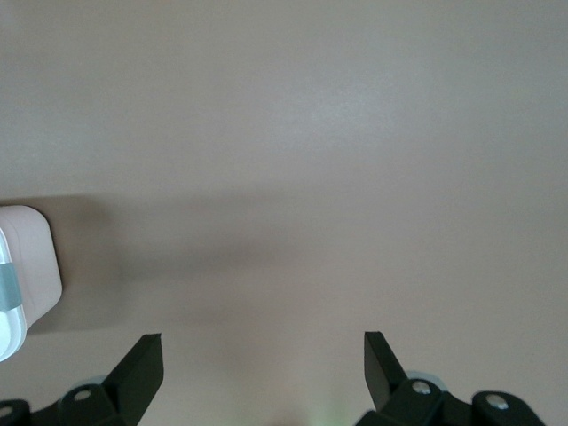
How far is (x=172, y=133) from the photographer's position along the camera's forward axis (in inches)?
22.98

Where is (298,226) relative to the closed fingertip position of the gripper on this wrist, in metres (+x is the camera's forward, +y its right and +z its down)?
(0.450, 0.033, -0.038)

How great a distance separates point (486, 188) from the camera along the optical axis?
0.600 metres

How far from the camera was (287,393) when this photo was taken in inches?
26.65

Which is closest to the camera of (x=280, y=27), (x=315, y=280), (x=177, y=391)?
(x=280, y=27)

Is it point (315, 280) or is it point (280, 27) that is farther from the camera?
point (315, 280)

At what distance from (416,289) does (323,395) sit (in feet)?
0.918

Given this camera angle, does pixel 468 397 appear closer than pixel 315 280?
No

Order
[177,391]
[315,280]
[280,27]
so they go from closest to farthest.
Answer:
[280,27] < [315,280] < [177,391]

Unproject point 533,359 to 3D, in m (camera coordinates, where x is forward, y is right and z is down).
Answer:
(0.663, 0.483, 0.283)

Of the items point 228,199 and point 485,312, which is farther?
point 485,312

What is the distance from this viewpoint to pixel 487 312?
644 millimetres

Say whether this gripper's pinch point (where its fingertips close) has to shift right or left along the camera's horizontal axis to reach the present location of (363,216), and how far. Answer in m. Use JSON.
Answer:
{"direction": "right", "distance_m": 0.148}

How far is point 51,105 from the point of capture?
57.5 cm

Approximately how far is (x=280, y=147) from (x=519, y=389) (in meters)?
0.665

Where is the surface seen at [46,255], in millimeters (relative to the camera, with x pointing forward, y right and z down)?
(582, -410, 70)

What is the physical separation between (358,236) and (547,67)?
0.418 metres

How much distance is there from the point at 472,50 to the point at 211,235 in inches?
21.24

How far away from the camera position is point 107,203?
0.606m

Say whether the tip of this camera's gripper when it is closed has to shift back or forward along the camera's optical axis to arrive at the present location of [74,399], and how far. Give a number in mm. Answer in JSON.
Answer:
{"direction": "back", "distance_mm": 61}

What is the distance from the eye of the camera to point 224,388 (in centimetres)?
67.5

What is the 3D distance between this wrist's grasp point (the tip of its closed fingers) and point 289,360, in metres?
0.548

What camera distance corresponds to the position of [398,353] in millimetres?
660

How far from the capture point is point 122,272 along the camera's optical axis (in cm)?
63.0

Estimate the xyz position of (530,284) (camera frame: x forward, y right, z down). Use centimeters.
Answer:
(63.4, 45.5, 13.0)

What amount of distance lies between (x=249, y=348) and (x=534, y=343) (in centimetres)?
54.9

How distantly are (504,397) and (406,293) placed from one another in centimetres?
57.3
